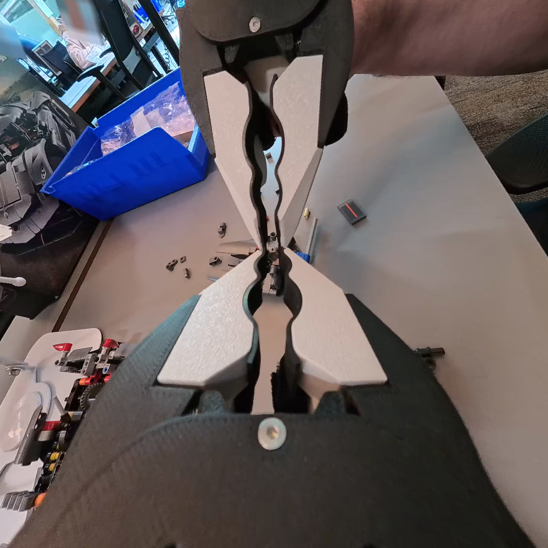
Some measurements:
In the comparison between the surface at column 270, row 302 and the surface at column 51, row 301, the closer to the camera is the surface at column 270, row 302.
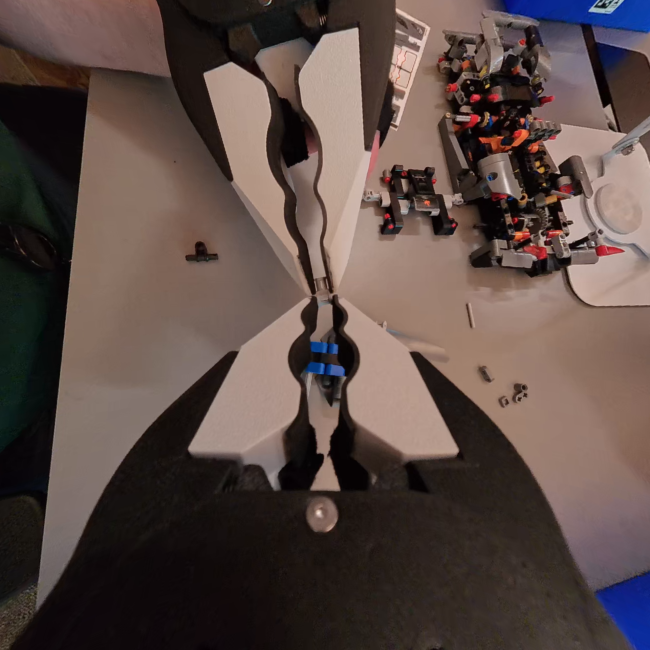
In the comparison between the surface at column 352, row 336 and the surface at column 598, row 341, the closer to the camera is the surface at column 352, row 336.
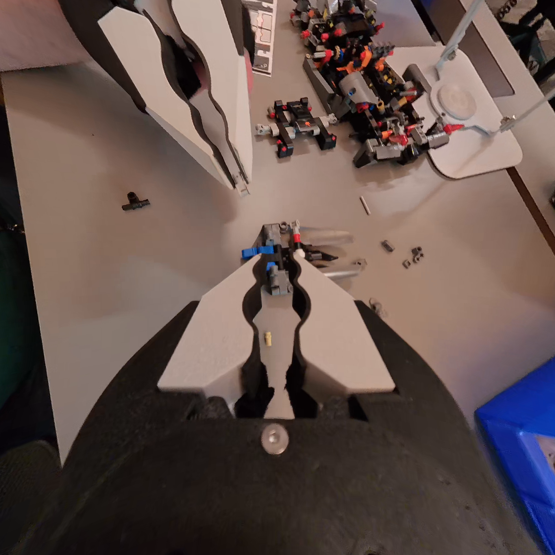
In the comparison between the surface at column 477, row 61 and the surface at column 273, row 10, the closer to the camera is the surface at column 273, row 10.
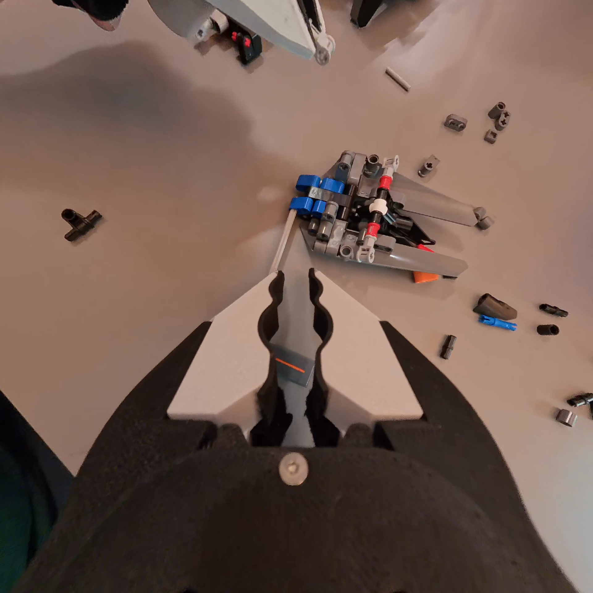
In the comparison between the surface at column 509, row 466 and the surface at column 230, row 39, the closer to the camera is the surface at column 509, row 466.
